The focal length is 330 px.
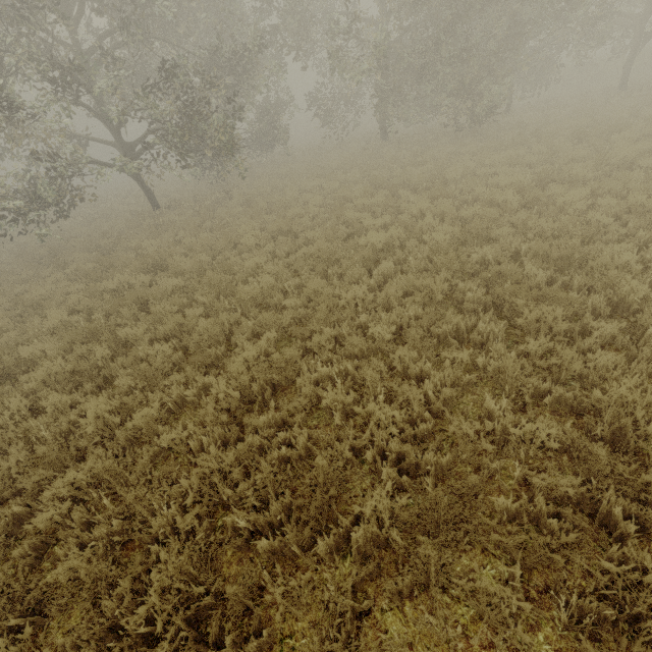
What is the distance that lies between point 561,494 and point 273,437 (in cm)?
310

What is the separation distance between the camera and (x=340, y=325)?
5.44 metres

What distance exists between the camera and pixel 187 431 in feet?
14.5

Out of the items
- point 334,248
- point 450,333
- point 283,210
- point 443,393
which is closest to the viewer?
point 443,393

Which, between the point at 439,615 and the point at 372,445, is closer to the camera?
the point at 439,615

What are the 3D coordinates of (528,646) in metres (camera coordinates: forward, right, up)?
(2.33, 1.45, -2.29)

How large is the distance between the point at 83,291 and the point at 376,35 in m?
13.9

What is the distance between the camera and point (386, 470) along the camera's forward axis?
335cm

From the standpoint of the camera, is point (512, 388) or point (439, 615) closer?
point (439, 615)

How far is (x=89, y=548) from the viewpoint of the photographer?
3266 millimetres

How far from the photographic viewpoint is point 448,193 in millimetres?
10156

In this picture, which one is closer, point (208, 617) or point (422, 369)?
point (208, 617)

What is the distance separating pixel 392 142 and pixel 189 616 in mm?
21299

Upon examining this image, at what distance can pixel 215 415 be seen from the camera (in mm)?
4328

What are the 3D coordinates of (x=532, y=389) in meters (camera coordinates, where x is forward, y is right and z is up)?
(3.89, 2.46, -0.76)

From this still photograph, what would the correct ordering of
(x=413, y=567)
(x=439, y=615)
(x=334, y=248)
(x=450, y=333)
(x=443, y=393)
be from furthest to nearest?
(x=334, y=248) > (x=450, y=333) > (x=443, y=393) > (x=413, y=567) > (x=439, y=615)

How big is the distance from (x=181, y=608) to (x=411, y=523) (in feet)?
7.19

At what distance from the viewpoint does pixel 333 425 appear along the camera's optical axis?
13.7ft

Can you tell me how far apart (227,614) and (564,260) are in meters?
7.10

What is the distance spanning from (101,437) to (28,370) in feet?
11.6

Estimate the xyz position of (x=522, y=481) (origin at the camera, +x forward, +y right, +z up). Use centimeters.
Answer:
(329, 198, -157)

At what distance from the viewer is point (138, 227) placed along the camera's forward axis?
48.4 ft

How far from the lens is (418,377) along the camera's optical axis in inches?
178
